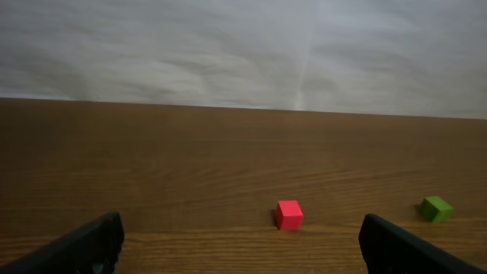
> If one person said the green cube located at (436, 208) is left of the pink-red cube located at (289, 215) and another said the pink-red cube located at (289, 215) is left of the green cube located at (436, 208), which claim would be wrong, the second claim or the first claim?
The first claim.
> If you traced a finger across the picture starting from its left side, would it hit the pink-red cube located at (289, 215) after the green cube located at (436, 208)?
No.
